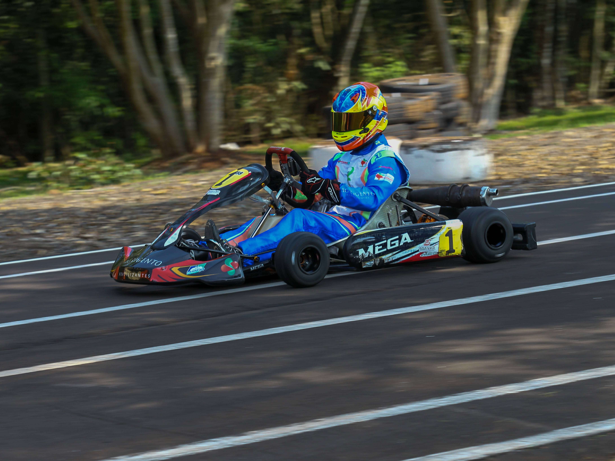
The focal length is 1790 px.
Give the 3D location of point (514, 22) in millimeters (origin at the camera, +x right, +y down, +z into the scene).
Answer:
(4638, -4682, 40151)

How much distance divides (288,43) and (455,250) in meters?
35.5

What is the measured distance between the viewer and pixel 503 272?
1412 centimetres

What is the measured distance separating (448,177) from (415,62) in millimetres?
26903

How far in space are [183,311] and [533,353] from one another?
3573 millimetres

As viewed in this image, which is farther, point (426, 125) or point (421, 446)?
point (426, 125)

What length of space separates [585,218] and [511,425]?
11.3 m

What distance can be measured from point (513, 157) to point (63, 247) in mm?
11809

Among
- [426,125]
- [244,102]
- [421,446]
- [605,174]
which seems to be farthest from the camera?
[244,102]

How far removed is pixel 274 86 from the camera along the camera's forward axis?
4853 cm

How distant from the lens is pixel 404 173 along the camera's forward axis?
48.2 feet

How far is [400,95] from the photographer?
29.9 metres

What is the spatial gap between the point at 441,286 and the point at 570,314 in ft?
6.95

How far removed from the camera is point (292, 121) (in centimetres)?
4834

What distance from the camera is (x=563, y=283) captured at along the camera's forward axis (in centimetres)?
1307

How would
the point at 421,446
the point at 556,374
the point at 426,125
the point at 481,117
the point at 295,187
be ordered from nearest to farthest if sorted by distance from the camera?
the point at 421,446 → the point at 556,374 → the point at 295,187 → the point at 426,125 → the point at 481,117

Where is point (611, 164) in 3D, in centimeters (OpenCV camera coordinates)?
(455, -99, 2678)

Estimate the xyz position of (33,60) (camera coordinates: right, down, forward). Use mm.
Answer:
(-6829, -4251, 44633)

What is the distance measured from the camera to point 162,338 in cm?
1117

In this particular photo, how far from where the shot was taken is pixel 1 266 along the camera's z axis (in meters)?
17.8

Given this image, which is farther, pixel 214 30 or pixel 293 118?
pixel 293 118

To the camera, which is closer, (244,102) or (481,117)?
(481,117)

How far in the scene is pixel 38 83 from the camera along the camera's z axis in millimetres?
44851
